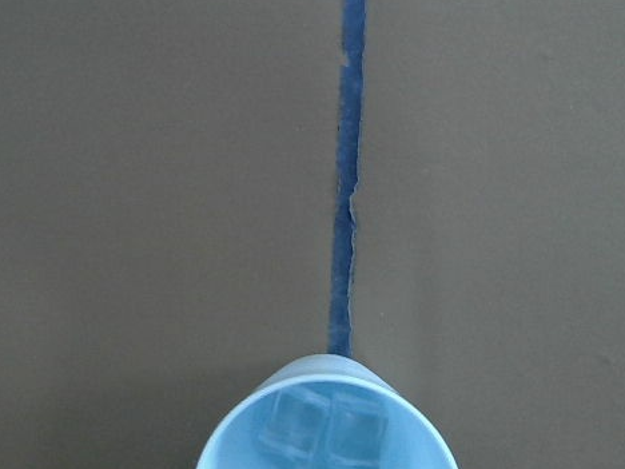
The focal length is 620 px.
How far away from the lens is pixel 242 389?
262 millimetres

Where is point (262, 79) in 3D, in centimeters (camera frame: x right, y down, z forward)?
(-2.1, -6.6, 26.0)

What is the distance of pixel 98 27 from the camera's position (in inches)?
10.29

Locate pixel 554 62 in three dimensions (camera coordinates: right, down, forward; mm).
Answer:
(100, -71, 259)

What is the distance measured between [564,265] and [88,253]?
0.199 meters

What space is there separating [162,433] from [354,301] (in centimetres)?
9.9

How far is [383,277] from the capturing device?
261 mm

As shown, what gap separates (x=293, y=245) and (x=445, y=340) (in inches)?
2.90

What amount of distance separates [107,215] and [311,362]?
0.108 m

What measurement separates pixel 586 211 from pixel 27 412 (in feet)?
0.820

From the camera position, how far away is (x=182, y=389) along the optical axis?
0.262m

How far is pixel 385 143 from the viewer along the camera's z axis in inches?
10.24

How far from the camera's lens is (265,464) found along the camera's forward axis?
24.8 centimetres

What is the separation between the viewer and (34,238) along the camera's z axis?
26.3cm

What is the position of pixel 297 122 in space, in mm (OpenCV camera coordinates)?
(-7, -48, 261)

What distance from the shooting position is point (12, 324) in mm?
263

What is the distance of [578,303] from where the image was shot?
260 millimetres
